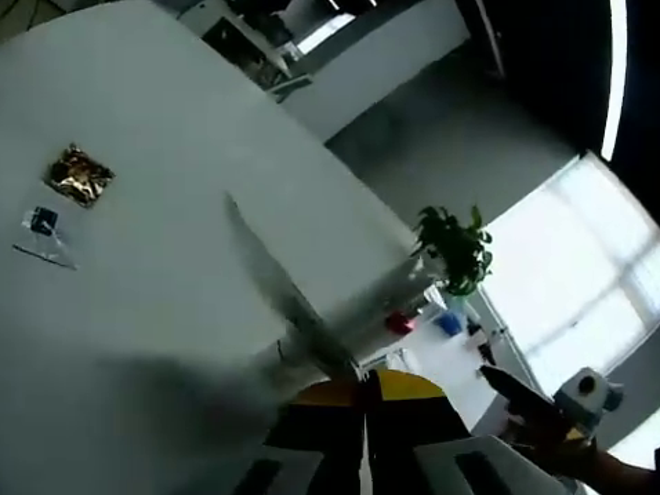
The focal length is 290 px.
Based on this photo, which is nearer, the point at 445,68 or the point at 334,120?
the point at 334,120

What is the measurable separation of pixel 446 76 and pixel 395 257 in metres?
3.531

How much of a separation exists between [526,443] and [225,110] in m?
0.778

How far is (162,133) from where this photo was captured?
0.331m

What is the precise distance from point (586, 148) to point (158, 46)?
3.364m

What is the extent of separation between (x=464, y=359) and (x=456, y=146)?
8.573ft

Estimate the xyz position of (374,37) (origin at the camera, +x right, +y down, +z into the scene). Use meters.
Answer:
(0.402, -2.120, 2.374)

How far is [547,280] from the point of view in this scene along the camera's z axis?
1958 mm

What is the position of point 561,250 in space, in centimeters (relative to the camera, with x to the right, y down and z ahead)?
(198.6, 4.4, 194.5)

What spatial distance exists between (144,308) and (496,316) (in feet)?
8.277

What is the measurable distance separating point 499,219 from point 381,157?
64.20 inches

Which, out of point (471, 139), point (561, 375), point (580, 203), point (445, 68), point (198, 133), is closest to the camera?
point (198, 133)

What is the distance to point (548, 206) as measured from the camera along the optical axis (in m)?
2.114

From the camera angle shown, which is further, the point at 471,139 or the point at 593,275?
the point at 471,139

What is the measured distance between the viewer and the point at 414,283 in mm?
208

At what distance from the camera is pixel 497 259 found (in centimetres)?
229.7

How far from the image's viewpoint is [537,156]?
2.272 meters

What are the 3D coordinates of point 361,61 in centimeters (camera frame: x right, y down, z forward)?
(27.8, -191.2, 255.2)

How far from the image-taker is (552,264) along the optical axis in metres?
1.963

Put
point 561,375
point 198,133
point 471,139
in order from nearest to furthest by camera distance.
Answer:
point 198,133, point 561,375, point 471,139

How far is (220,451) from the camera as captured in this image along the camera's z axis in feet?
0.541

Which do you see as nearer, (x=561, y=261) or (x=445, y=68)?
(x=561, y=261)

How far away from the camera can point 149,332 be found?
0.609ft
